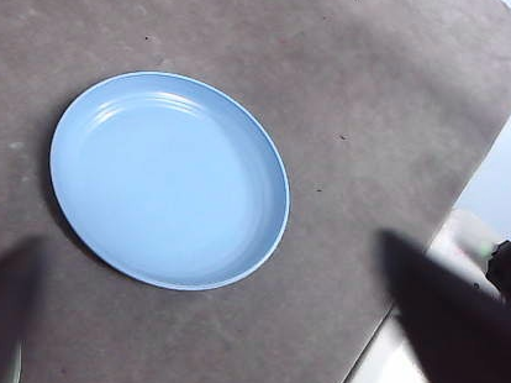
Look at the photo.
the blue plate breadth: 19.9 centimetres
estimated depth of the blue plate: 46.9 centimetres
